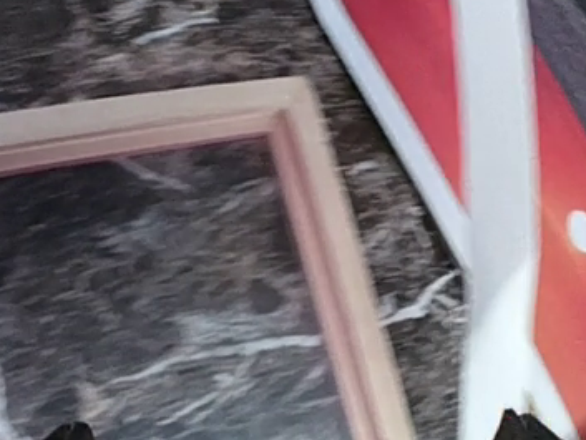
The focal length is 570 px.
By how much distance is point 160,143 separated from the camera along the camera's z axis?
0.775 feet

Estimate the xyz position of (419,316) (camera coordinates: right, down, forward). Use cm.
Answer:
(6.1, 4.7, 26.9)

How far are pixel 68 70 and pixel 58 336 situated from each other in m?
0.115

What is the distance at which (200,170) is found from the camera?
0.804 ft

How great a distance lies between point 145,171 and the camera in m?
0.236

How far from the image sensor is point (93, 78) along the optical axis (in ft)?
0.776

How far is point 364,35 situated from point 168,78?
0.108 m

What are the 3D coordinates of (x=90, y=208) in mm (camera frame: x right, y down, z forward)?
(-83, -4, 225)

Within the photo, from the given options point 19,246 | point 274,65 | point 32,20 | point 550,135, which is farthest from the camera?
point 550,135

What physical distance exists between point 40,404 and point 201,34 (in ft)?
0.595

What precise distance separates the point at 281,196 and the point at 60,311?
108 millimetres

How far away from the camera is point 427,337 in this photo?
0.881 ft

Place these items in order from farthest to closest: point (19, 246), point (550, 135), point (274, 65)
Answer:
point (550, 135) > point (274, 65) > point (19, 246)

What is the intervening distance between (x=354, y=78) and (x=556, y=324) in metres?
0.177

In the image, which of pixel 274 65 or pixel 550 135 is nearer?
pixel 274 65

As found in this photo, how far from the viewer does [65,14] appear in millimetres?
238

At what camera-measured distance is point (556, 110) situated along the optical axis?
33.4cm

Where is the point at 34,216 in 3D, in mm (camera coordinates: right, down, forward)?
(-105, 0, 215)

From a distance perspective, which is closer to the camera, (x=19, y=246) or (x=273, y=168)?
(x=19, y=246)

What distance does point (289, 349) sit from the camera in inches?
9.56

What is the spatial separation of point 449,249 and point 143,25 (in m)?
0.187

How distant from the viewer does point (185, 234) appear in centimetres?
23.7

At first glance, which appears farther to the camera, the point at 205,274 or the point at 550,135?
the point at 550,135
